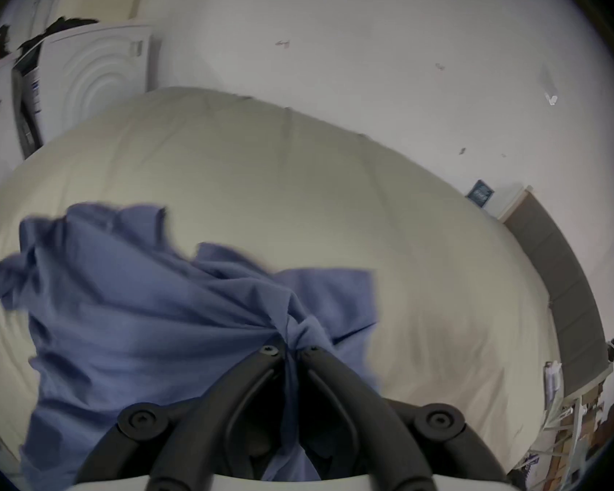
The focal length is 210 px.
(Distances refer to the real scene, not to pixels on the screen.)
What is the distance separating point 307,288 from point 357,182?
0.28 meters

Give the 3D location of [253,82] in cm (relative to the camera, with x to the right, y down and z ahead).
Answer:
(-21.8, -71.4, 69.8)

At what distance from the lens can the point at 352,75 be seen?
0.66m

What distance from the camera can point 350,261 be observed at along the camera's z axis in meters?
0.25

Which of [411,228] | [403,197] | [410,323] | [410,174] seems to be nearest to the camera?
[410,323]

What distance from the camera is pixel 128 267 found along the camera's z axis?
148mm

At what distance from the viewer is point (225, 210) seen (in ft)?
0.75

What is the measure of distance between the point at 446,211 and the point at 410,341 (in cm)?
48.7

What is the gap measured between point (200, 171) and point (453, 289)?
0.45 m

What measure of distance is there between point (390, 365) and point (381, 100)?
949mm

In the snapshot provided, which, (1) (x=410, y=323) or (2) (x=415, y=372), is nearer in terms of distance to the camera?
(2) (x=415, y=372)

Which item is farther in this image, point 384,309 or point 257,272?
point 384,309

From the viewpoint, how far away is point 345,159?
46.2cm

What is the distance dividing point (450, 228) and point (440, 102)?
0.68 m

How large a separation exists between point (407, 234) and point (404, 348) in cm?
21.0

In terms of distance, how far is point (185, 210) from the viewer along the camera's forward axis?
208 millimetres

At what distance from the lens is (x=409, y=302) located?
24.2cm

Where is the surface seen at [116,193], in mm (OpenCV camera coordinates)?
(-242, -68, 182)

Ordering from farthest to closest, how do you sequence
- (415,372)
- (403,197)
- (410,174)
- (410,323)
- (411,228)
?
(410,174)
(403,197)
(411,228)
(410,323)
(415,372)

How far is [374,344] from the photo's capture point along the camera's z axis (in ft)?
0.62

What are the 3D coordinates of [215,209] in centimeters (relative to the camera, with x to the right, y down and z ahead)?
(-10.8, -4.4, 22.6)

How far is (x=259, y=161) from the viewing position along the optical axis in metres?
0.33

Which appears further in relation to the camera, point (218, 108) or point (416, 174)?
point (416, 174)
